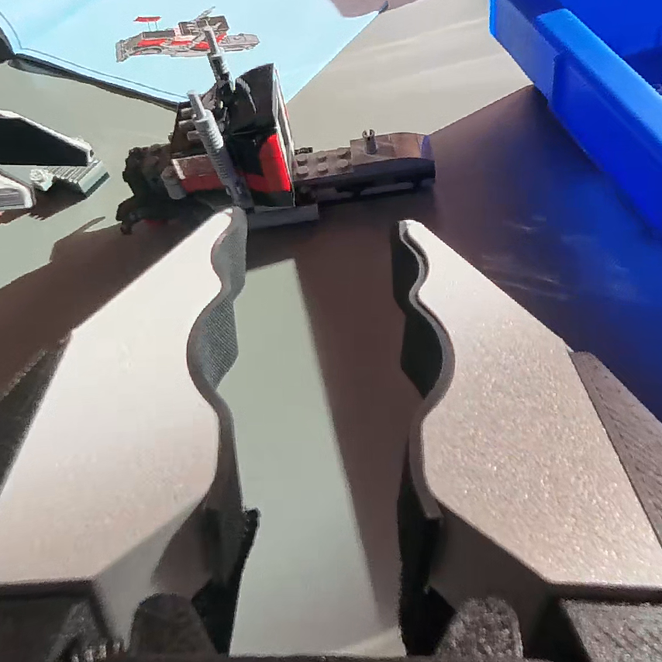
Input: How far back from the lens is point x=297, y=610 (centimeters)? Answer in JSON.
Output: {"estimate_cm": 17.1}
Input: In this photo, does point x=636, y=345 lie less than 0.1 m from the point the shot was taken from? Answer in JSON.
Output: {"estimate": false}
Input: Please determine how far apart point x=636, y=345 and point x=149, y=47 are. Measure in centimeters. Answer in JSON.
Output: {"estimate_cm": 30.8}
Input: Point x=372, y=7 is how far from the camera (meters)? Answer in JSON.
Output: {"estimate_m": 0.344}
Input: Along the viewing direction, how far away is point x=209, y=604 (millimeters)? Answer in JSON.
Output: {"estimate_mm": 175}
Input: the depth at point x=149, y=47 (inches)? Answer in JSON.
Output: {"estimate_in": 13.9}
